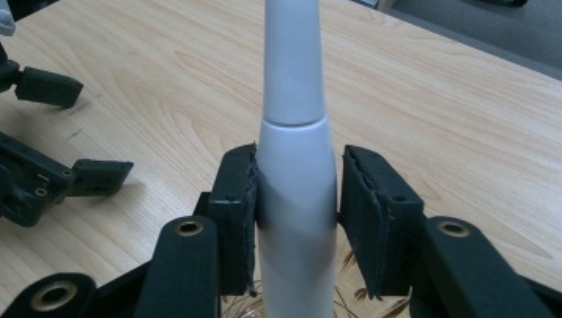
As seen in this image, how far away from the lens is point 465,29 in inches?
51.63

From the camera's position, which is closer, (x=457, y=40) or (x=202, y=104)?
(x=202, y=104)

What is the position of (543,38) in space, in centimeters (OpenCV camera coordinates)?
(98.8, -45.4, 129.9)

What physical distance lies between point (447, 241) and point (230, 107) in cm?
23.2

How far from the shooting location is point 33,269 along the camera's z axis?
0.20 metres

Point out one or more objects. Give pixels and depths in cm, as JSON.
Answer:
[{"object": "white electric toothbrush", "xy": [295, 167], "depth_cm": 8.5}]

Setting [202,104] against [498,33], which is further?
[498,33]

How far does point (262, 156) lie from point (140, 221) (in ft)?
0.53

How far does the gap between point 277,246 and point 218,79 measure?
229mm

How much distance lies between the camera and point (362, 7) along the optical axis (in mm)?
371

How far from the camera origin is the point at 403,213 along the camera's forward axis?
0.238 feet

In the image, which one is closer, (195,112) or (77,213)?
(77,213)

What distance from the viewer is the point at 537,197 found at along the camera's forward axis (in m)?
0.25

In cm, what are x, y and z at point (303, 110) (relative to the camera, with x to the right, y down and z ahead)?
(0.5, -1.2, 8.2)

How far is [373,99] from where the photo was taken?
11.49 inches

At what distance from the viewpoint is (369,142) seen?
0.872 feet

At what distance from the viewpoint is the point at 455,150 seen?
0.872 ft

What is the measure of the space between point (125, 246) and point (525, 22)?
166.2cm
